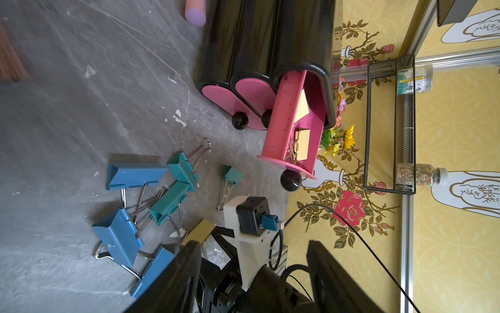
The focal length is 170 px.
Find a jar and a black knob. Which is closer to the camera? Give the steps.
Jar: pixel (431, 175), depth ≈ 50.0 cm
Black knob: pixel (290, 178), depth ≈ 23.7 cm
Depths: 23.7 < 50.0
Closer to the camera: black knob
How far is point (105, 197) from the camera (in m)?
0.17
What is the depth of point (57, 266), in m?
0.14
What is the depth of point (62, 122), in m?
0.14
